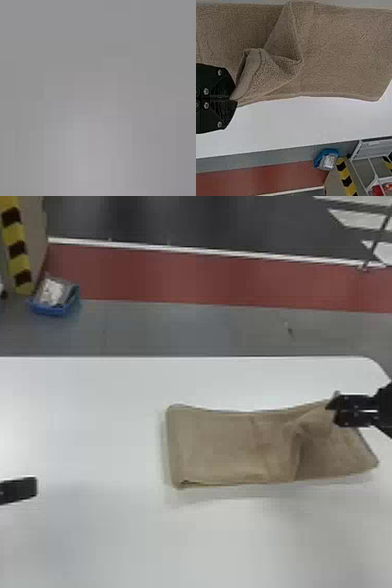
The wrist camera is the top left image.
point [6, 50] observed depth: 0.25 meters
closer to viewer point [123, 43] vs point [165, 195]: Point [123, 43]
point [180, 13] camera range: 0.33 meters
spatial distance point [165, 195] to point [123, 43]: 0.17 meters
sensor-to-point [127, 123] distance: 0.34 meters
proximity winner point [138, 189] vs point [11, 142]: Point [11, 142]
